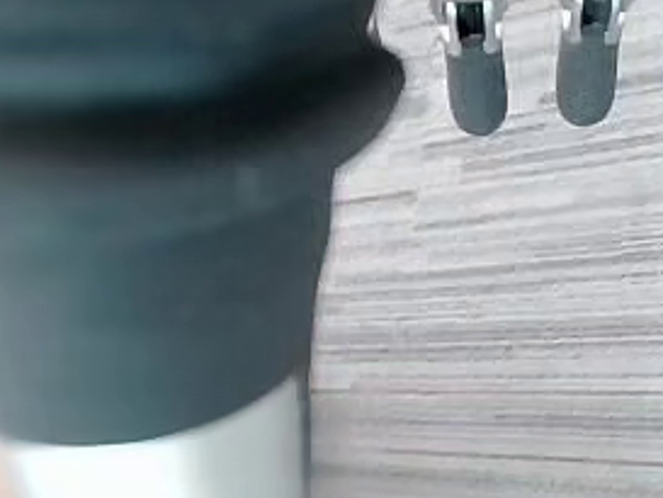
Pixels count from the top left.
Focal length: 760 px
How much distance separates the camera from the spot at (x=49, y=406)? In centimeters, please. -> Approximately 6.8 cm.
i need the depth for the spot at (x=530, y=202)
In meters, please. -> Approximately 0.679 m.
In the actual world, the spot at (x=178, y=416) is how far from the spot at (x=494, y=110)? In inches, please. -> Approximately 5.5 in.
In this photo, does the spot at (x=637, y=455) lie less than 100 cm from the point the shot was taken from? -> Yes.
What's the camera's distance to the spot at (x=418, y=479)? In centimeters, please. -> Approximately 65.0 cm.
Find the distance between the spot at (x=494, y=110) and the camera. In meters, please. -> Approximately 0.188 m.
